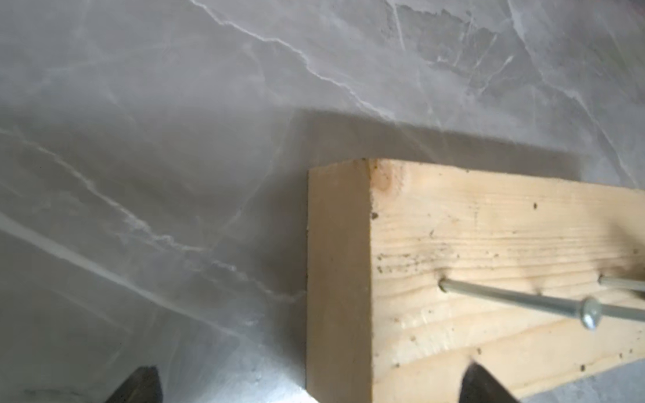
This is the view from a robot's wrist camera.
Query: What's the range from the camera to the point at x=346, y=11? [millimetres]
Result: 168 mm
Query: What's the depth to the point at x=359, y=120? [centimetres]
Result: 17 cm
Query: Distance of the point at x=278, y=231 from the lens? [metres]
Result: 0.15 m
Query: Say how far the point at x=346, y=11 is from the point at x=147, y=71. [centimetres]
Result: 9 cm
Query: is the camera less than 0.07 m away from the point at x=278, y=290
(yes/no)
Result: No
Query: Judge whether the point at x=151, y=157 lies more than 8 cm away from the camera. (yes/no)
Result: Yes
